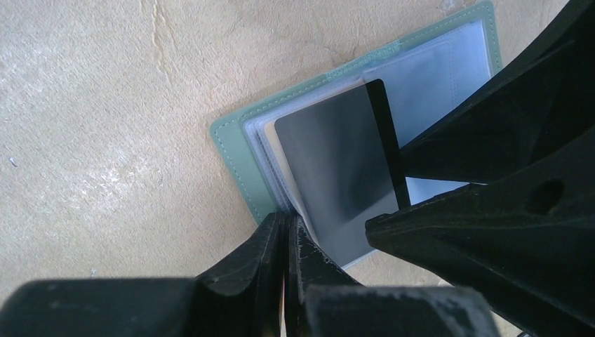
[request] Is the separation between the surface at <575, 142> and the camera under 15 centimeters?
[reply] yep
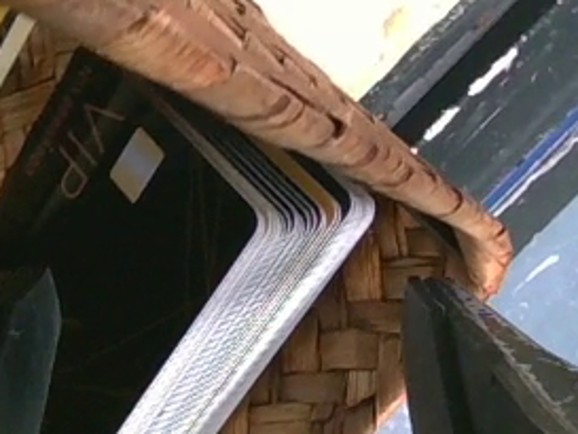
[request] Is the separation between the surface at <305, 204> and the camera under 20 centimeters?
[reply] yep
